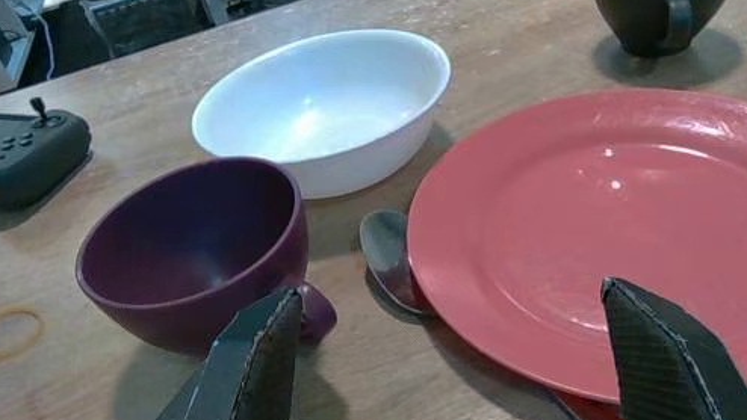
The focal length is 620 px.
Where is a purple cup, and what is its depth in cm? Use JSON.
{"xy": [192, 247], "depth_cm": 29.9}
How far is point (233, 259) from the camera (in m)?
0.299
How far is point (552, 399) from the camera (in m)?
0.237
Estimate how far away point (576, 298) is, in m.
0.265
